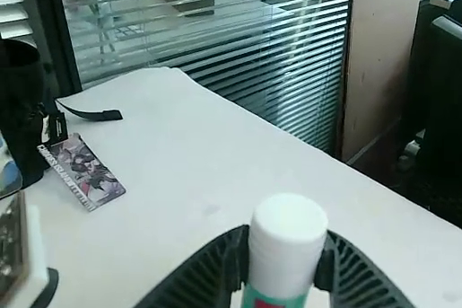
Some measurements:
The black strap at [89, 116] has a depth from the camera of 54cm.
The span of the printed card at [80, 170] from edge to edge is 4cm.
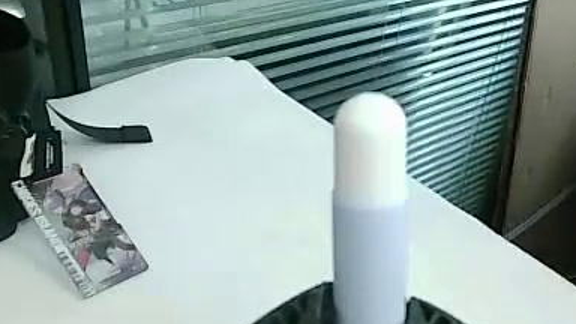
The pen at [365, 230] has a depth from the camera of 12cm.
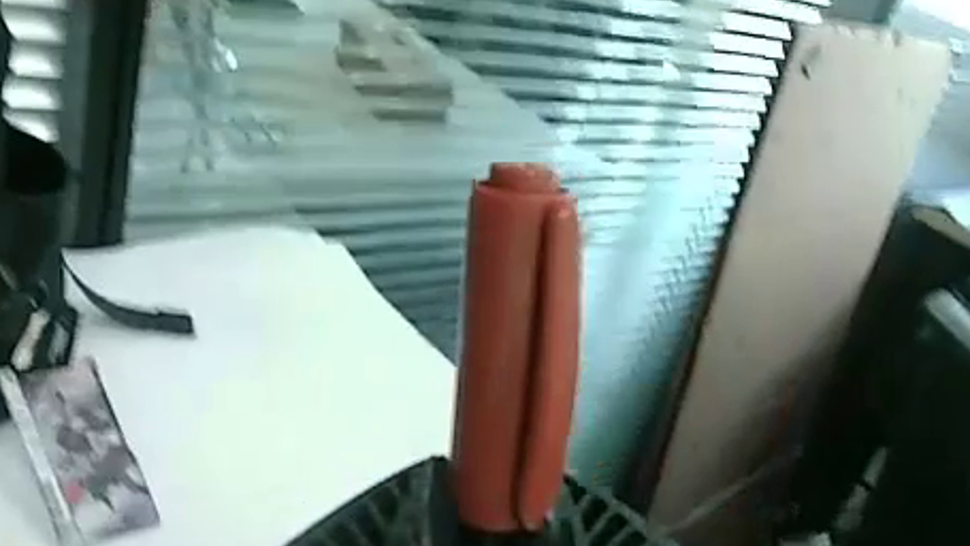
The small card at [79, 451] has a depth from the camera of 44cm.
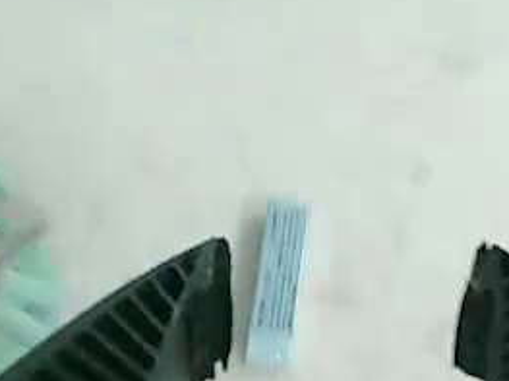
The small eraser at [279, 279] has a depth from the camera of 33cm.
